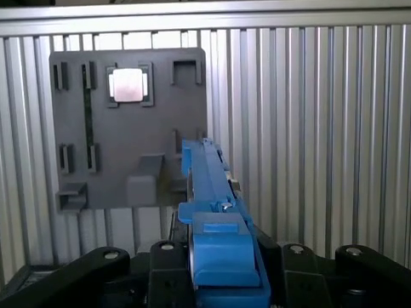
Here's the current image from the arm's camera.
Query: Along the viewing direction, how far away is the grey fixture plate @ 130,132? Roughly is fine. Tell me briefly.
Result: The grey fixture plate @ 130,132 appears at a camera distance of 456 millimetres.
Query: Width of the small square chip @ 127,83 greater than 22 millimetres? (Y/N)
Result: Y
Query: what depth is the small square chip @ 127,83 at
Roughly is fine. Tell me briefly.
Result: In camera coordinates, the small square chip @ 127,83 has a depth of 438 millimetres.
